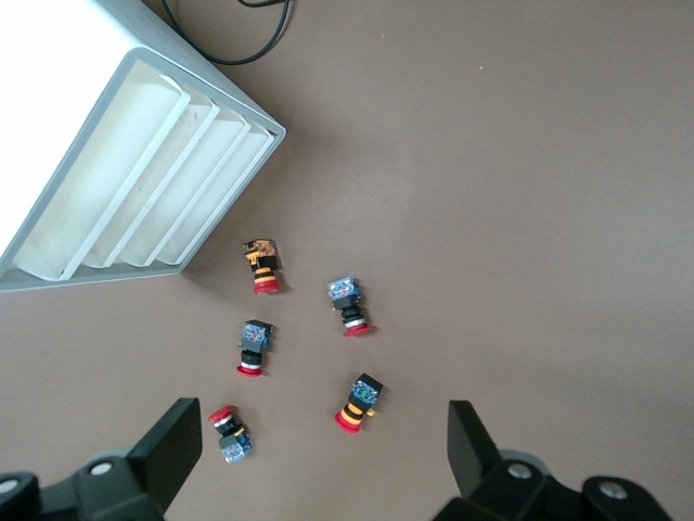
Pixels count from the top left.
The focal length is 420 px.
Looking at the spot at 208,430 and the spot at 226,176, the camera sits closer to the spot at 226,176.
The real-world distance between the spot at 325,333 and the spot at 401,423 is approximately 163 mm.
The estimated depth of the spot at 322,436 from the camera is 616 mm.
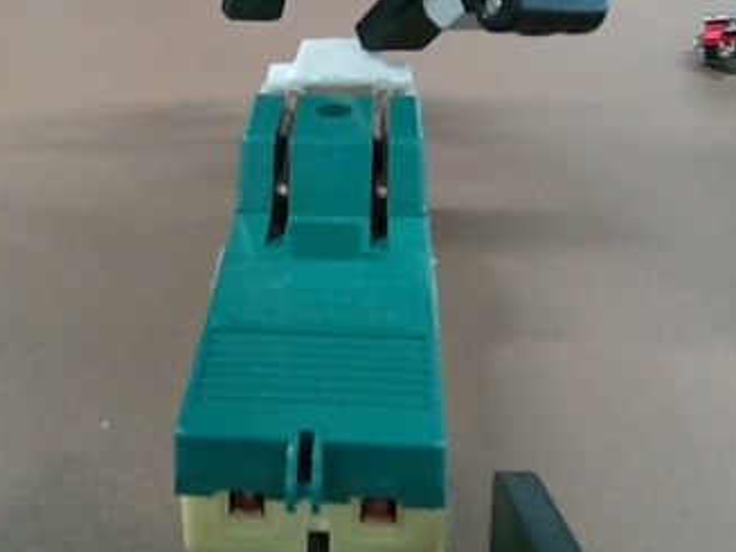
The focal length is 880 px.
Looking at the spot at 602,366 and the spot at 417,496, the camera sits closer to the spot at 417,496.
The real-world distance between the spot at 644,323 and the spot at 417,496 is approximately 96 mm.
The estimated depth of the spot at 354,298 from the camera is 168 mm.
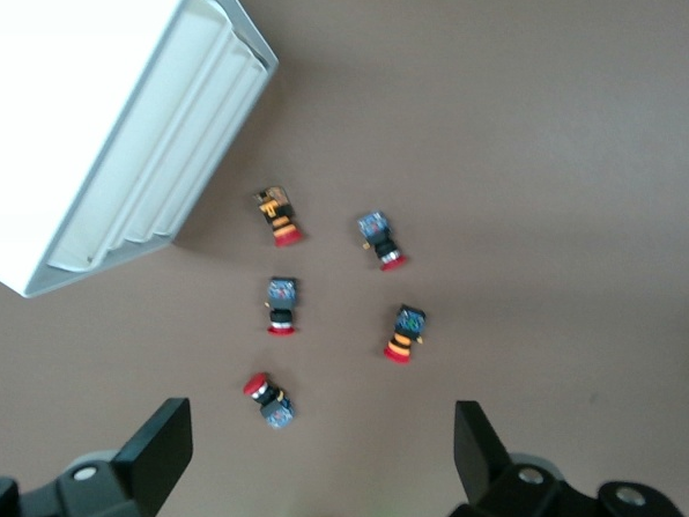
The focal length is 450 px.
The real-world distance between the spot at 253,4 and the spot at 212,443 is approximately 618 mm.
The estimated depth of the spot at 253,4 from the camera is 562 mm.
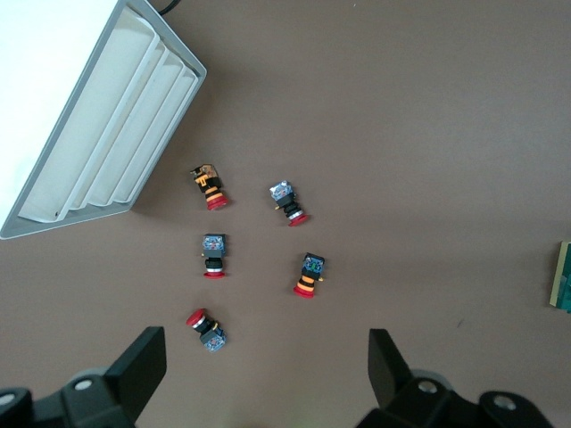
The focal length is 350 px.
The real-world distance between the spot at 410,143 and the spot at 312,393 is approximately 508 mm.
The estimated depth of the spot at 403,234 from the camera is 627 mm.
